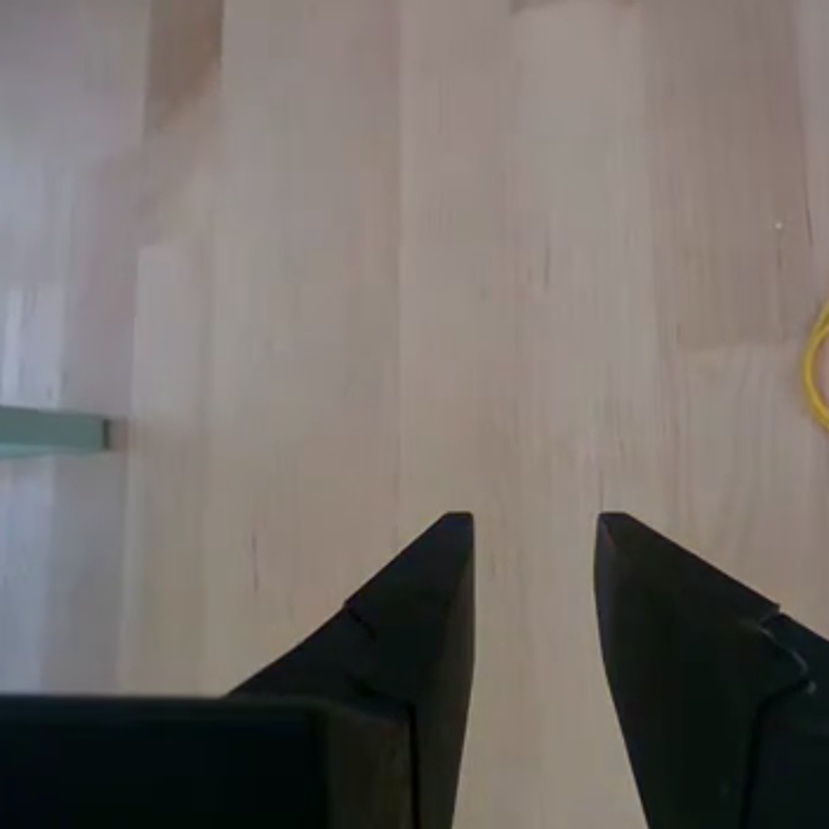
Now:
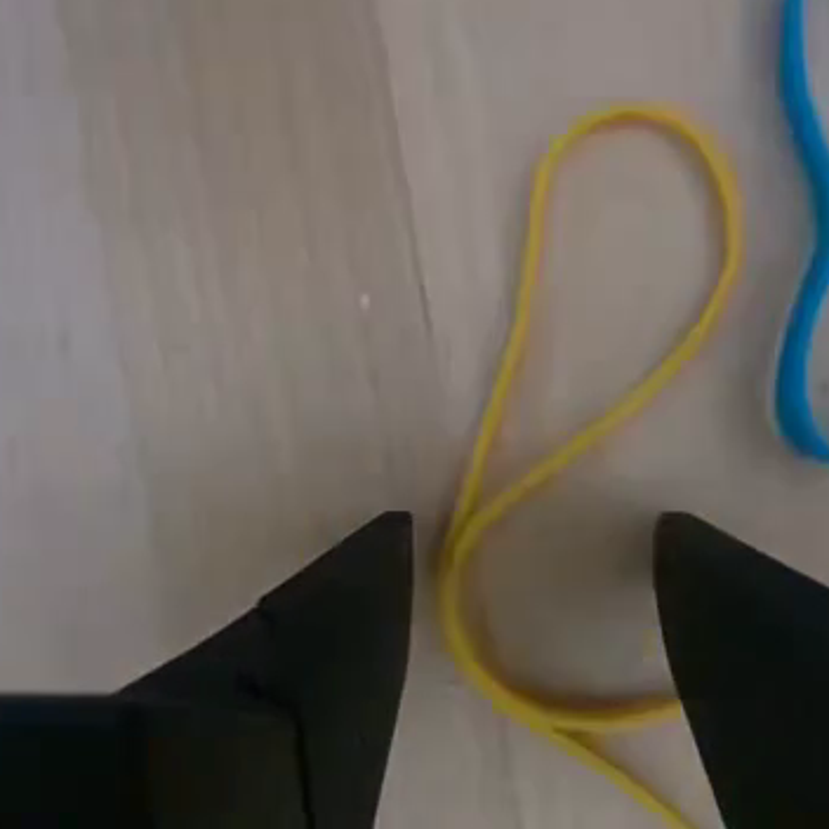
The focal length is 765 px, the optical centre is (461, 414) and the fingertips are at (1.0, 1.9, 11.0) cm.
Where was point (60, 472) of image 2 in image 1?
[614, 301]
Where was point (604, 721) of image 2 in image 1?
out of view
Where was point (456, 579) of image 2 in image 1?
[812, 354]
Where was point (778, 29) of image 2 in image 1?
out of view
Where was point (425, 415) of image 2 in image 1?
[804, 277]
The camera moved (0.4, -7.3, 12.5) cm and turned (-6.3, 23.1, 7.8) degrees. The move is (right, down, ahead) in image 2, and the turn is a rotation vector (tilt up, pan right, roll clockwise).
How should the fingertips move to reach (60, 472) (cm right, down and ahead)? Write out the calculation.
In image 1: (614, 301)
Lens distortion: small
Without the rotation = (614, 301) rotated by (6.3, -23.1, -7.8) degrees = (278, 213)
Disparity in y = 213 − 472 = -259 px
Pixels from centre = 213 − 414 = -201 px
Depth = (focal length × move down − pixels from centre × move ahead) / disparity = (765 × (-7.3) − (-201) × 12.5) / (-259) = (-5584.5 − (-2512.5)) / (-259) = -3072 / (-259) = 11.9 cm
Right of the camera = (x − centre x) × depth / focal length = (60 − 461) × 11.9 / 765 = -6.2 cm
Down from the camera = (y − centre y) × depth / focal length = (472 − 414) × 11.9 / 765 = 0.9 cm
From the fingertips = (right, down, depth) − fingertips = (-6.2, 0.9, 11.9) − (1.0, 1.9, 11.0) = (-7.2, -1.0, 0.9) cm
Would the fingertips close on that exact spot? no
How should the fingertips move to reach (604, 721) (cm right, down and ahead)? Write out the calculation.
In image 1: out of view, so can't triangulate
Depth ≈ 11.1 cm
Right of the camera = (x − centre x) × depth / focal length = (604 − 461) × 11.1 / 765 = 2.1 cm
Down from the camera = (y − centre y) × depth / focal length = (721 − 414) × 11.1 / 765 = 4.5 cm
From the fingertips = (right, down, depth) − fingertips = (2.1, 4.5, 11.1) − (1.0, 1.9, 11.0) = (1.1, 2.6, 0.1) cm
Would the fingertips close on that exact spot? no
